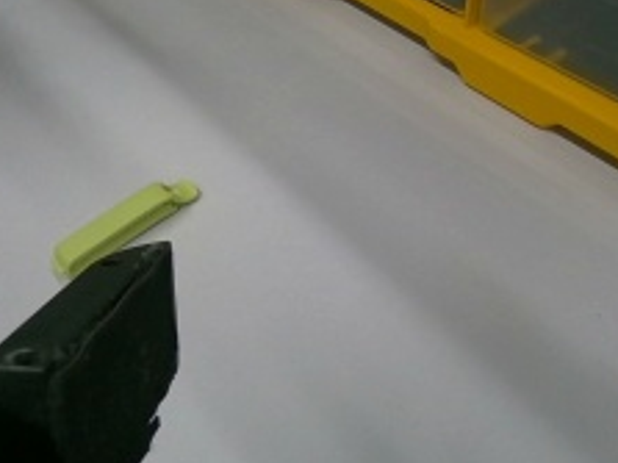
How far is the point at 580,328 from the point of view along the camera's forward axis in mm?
216

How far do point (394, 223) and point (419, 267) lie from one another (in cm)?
2.5

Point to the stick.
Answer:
(123, 228)

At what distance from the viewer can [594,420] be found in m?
0.195

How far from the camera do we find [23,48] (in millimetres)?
373

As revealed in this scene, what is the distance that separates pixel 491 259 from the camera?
24.0 centimetres

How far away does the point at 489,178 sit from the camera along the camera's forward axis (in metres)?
0.268

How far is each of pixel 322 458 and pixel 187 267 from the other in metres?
0.099

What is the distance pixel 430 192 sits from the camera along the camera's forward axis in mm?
266

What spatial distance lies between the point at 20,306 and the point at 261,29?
0.207 metres

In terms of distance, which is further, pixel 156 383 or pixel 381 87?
pixel 381 87

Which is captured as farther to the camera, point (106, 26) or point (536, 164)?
point (106, 26)

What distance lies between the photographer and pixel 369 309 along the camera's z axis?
0.232m

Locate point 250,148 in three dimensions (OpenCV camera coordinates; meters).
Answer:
(-0.028, -0.041, 0.296)

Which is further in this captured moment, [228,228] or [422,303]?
[228,228]

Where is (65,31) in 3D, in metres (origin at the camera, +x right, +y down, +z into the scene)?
(-0.150, -0.123, 0.380)

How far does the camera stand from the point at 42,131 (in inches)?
12.62

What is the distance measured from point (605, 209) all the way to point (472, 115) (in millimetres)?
80
